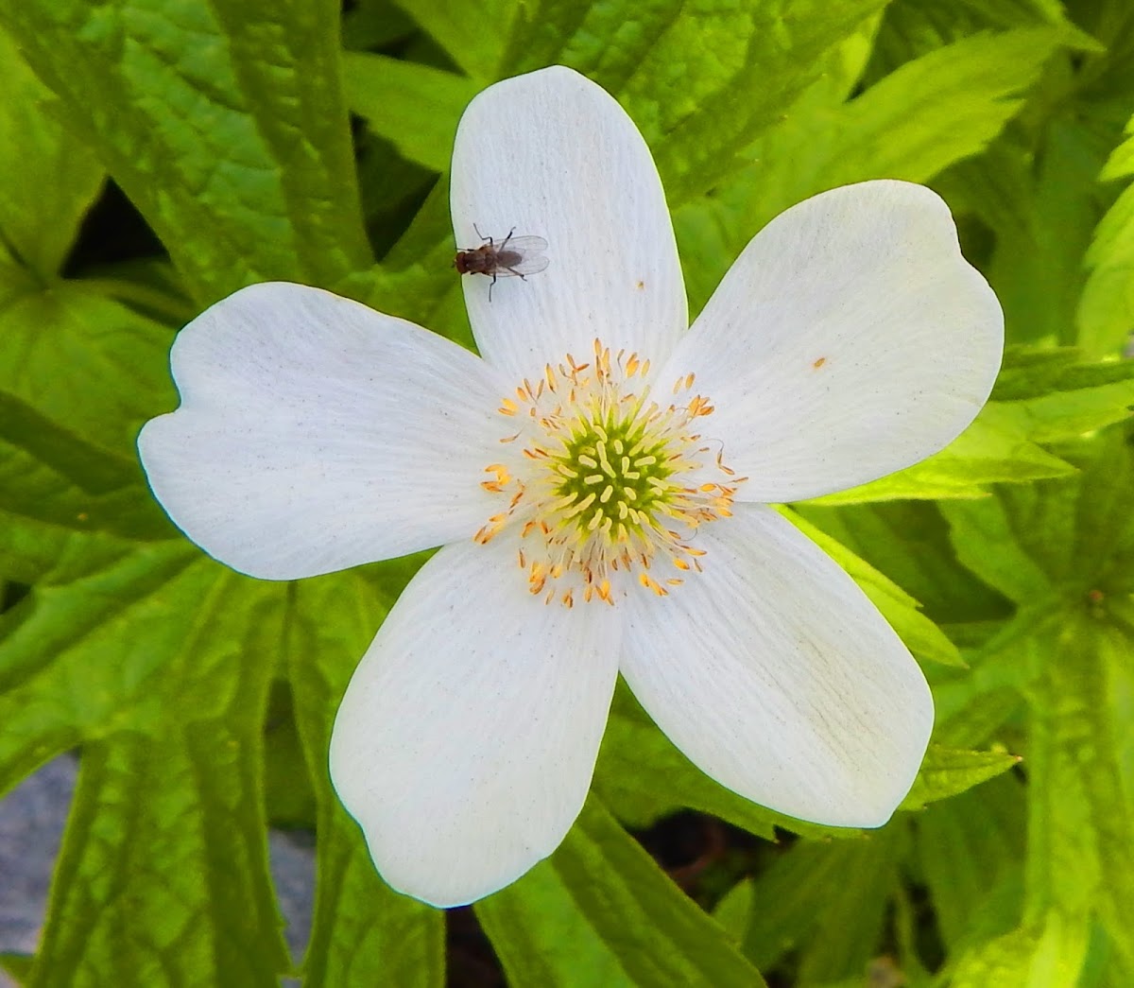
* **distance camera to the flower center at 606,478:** 81 millimeters.
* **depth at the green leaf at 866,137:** 95 millimeters.
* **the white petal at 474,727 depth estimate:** 76 millimeters.
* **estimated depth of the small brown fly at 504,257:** 77 millimeters.
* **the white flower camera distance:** 81 millimeters.
